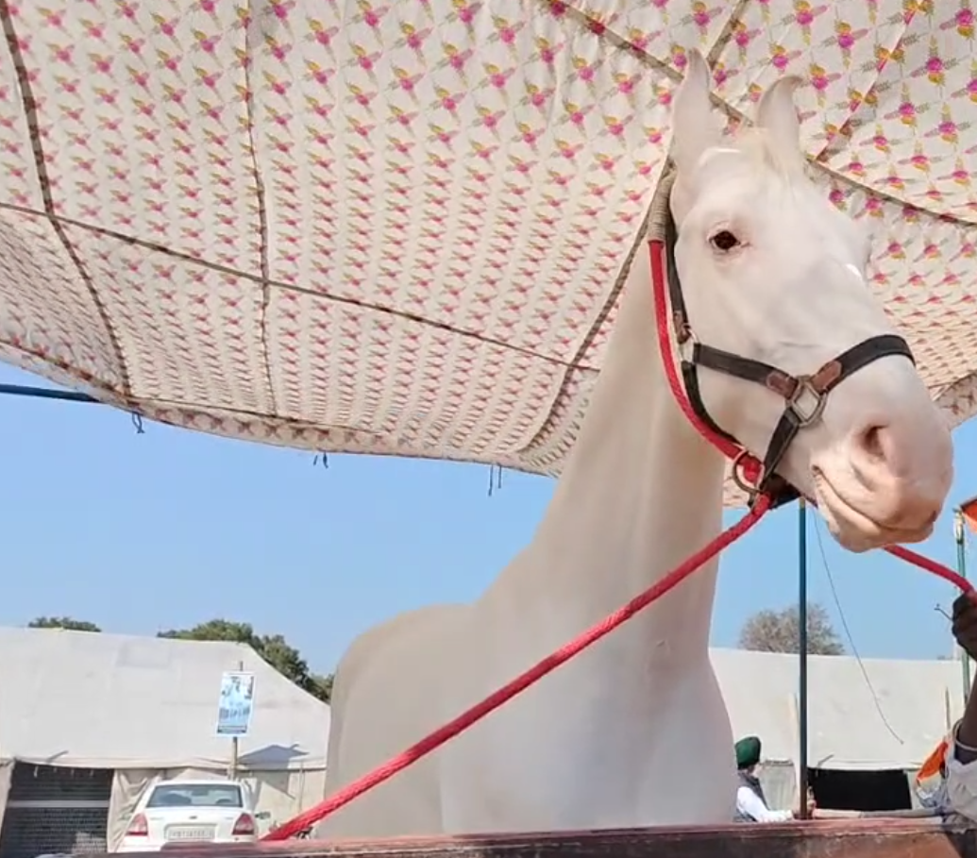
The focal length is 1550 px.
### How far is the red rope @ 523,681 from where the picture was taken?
Estimated at 2.14 metres.

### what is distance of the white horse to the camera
Its depth is about 2.46 metres.

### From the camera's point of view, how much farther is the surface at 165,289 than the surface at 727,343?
Estimated 1.38 metres.

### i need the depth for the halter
Depth: 2.21 metres.

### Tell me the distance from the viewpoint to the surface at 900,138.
2.96 metres, roughly.

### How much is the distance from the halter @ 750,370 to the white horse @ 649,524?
0.36 metres

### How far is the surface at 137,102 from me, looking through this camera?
It's roughly 2.87 metres from the lens.

